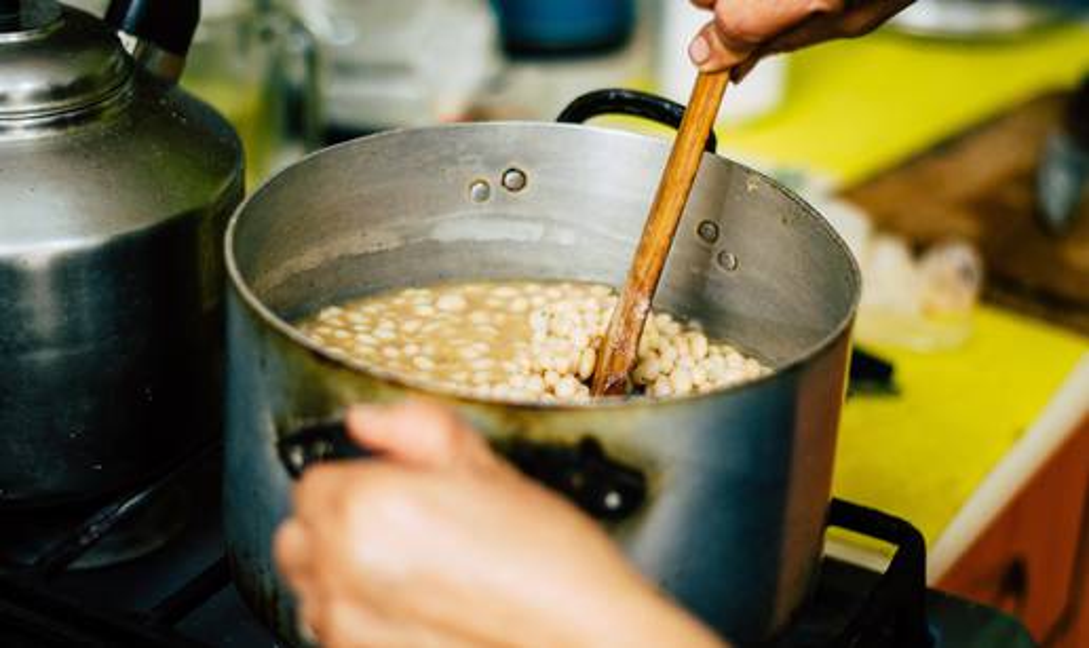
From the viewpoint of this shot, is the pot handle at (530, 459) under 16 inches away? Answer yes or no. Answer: no
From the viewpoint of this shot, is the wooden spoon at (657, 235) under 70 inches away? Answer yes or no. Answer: yes
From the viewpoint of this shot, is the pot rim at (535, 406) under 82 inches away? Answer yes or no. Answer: yes
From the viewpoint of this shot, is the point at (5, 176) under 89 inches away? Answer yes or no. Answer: yes
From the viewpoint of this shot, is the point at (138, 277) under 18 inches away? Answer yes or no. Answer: no
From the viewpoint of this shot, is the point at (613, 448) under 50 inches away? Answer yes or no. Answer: yes
